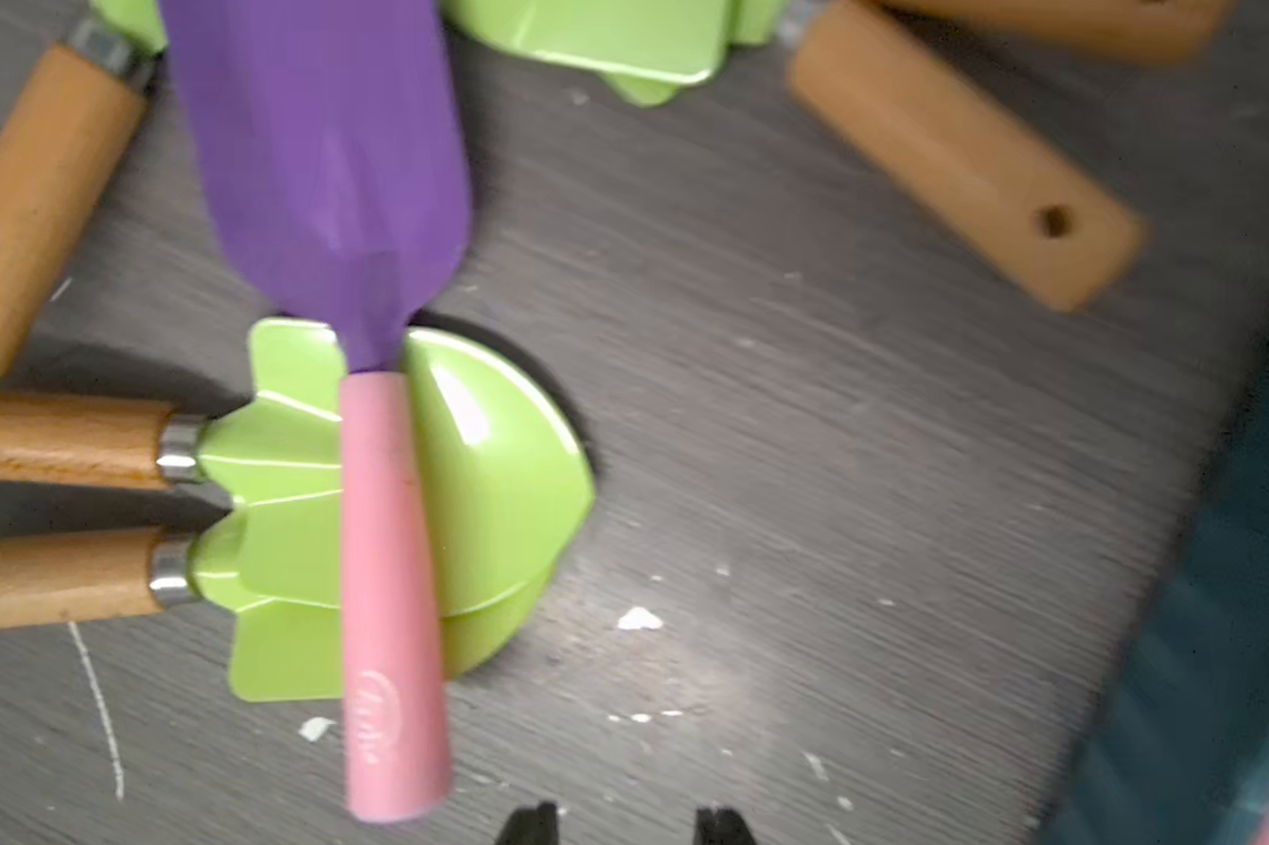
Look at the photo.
### Which way should the camera pan to bring the wooden handle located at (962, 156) to the middle of the frame: left or right?
Right.

### Of left or right, which half of the picture lacks the wooden handle?
Left.

